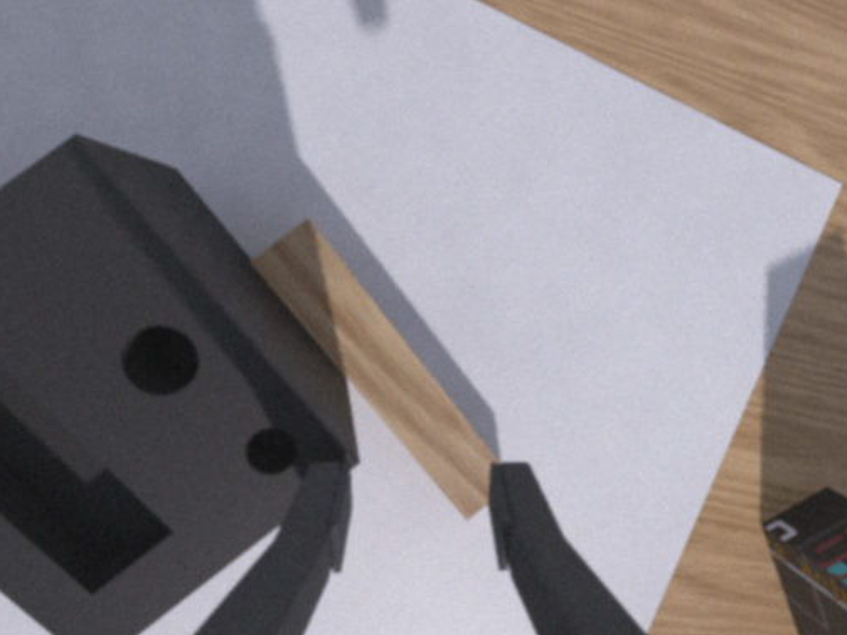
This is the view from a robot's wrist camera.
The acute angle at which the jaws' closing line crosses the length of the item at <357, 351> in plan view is 53°.
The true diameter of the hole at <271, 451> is 0.009 m.
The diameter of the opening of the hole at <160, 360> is 0.012 m.
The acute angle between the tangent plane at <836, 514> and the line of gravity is 0°.
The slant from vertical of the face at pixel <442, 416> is 90°.
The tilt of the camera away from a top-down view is 14°.
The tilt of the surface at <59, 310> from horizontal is 0°.
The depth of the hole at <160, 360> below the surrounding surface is 0.021 m.
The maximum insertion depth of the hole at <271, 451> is 0.012 m.
